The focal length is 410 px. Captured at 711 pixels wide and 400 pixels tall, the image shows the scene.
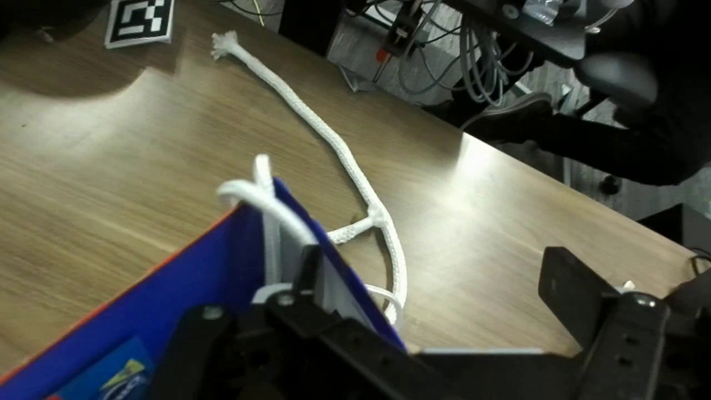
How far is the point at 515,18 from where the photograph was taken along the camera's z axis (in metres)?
0.441

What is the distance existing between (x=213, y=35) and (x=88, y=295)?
288mm

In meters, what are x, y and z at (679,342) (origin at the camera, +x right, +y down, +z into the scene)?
(0.087, 0.038, 0.110)

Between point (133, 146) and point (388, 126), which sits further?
point (388, 126)

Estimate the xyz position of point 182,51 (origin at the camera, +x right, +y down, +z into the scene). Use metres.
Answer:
(-0.191, -0.165, 0.446)

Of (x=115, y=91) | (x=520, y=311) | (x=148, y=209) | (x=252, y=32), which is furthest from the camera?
(x=252, y=32)

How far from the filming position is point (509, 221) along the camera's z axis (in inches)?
19.53

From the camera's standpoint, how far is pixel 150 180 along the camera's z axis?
0.380m

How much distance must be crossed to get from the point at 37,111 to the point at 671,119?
3.722ft

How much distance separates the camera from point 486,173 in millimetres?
517

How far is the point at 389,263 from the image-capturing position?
1.390 feet

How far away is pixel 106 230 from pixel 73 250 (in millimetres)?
29

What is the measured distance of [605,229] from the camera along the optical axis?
0.542 meters

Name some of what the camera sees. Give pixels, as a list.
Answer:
- thick white rope (338, 145)
- thin white rope (266, 201)

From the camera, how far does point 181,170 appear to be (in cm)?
39.4

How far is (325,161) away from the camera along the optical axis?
1.473 feet

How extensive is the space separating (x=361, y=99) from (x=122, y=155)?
26.8 centimetres

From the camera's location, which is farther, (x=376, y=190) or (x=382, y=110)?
(x=382, y=110)
